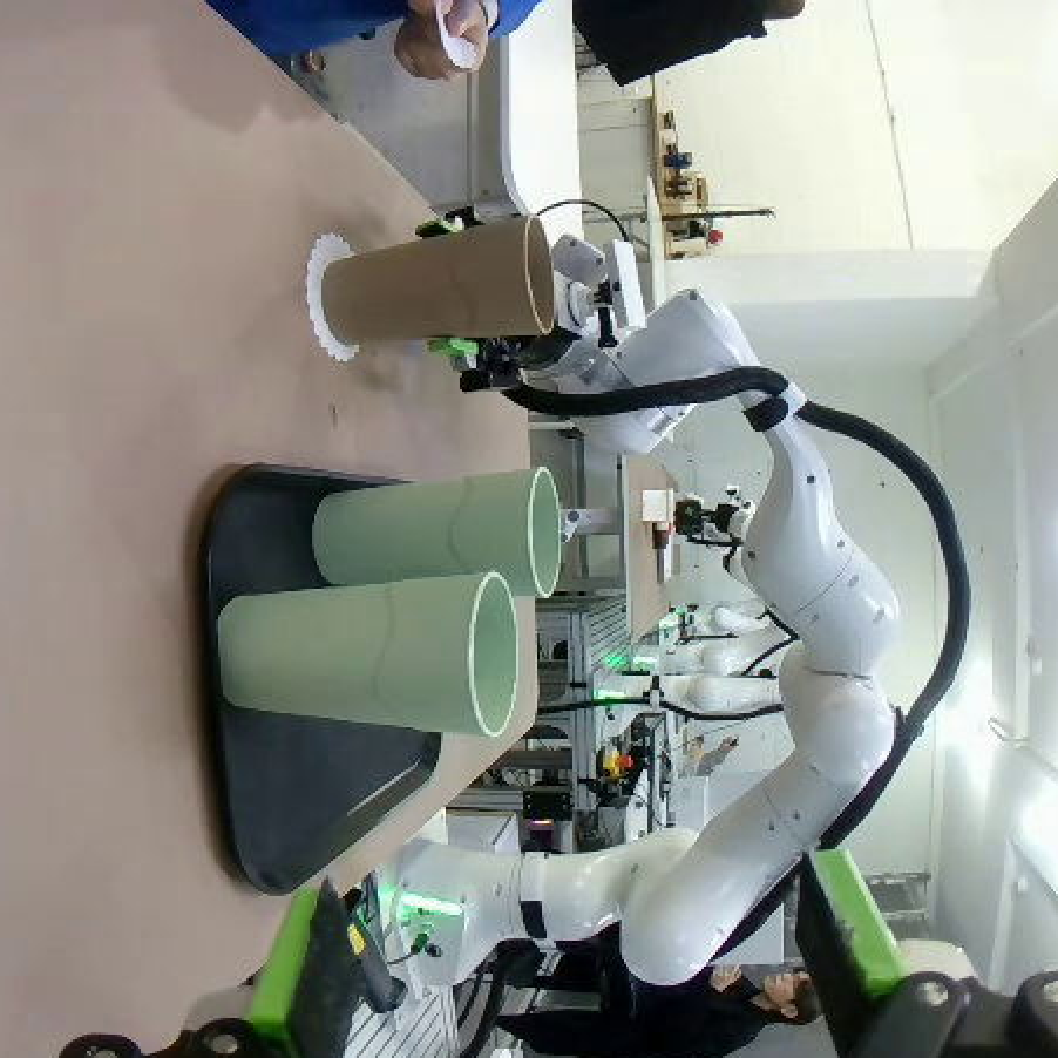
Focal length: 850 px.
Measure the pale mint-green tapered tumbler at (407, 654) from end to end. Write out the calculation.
Actual size: about 17.0 cm
Edge pixels: (219, 654), (517, 654)
Size in the image = 517 - 219 = 298 px
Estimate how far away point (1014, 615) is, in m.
3.99
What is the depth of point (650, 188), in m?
3.79
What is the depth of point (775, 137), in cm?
406.2
